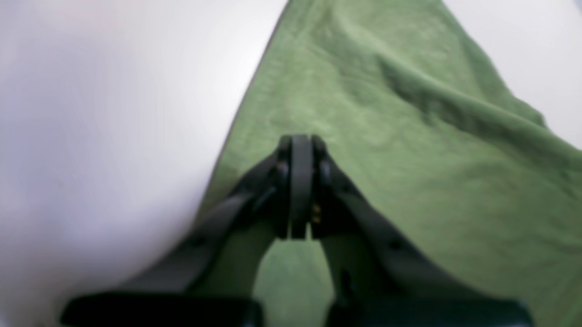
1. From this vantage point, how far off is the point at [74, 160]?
15.1 cm
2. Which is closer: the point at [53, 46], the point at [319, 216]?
The point at [319, 216]
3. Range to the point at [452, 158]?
23.4 cm
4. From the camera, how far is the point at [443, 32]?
22.9 cm
